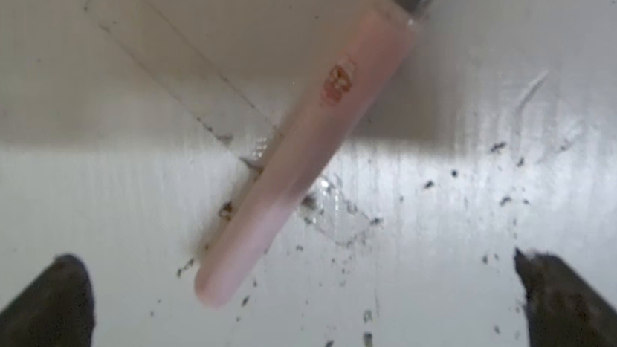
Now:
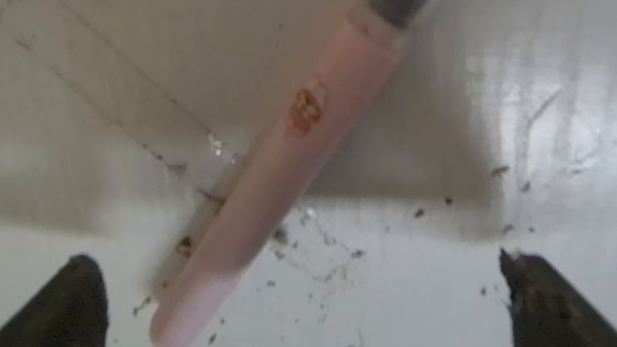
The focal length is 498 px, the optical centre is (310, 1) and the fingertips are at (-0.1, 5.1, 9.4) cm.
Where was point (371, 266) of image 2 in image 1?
[387, 233]
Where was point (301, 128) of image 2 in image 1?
[333, 98]
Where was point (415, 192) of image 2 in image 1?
[425, 164]
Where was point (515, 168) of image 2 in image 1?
[511, 144]
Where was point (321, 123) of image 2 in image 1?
[350, 93]
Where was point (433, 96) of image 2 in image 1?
[440, 78]
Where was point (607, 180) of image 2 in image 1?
[590, 158]
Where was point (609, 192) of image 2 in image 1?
[592, 168]
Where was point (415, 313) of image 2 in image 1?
[425, 279]
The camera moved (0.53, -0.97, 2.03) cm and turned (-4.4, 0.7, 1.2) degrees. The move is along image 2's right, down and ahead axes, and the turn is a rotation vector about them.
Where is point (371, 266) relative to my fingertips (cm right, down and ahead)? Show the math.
In image 1: (387, 233)
Lens distortion: small
With the camera's turn undone = (387, 233) rotated by (4.4, -0.7, -1.2) degrees = (383, 186)
Parallax in y = 186 − 266 = -80 px
Pixels from centre = 186 − 1 = 185 px
Depth = (focal length × move down − pixels from centre × move ahead) / parallax = (498 × (-0.97) − 185 × 2.03) / (-80) = (-483.06 − 375.55) / (-80) = -858.61 / (-80) = 10.7 cm
Right of the camera ≈ 1.3 cm
Down from the camera ≈ 5.3 cm
From the fingertips = (right, down, depth) − fingertips = (1.3, 5.3, 10.7) − (-0.1, 5.1, 9.4) = (1.4, 0.2, 1.3) cm
Would the fingertips close on that exact spot? maybe
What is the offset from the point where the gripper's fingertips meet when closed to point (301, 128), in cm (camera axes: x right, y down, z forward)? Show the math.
In image 1: (333, 98)
Lens distortion: small
With the camera's turn undone = (333, 98) rotated by (4.4, -0.7, -1.2) degrees = (328, 58)
Parallax in y = 58 − 128 = -70 px
Pixels from centre = 58 − 1 = 57 px
Depth = (focal length × move down − pixels from centre × move ahead) / parallax = (498 × (-0.97) − 57 × 2.03) / (-70) = (-483.06 − 115.71) / (-70) = -598.77 / (-70) = 8.6 cm
Right of the camera ≈ -0.2 cm
Down from the camera ≈ 2.0 cm
From the fingertips = (right, down, depth) − fingertips = (-0.2, 2.0, 8.6) − (-0.1, 5.1, 9.4) = (-0.1, -3.1, -0.8) cm
Would the fingertips close on that exact spot? no
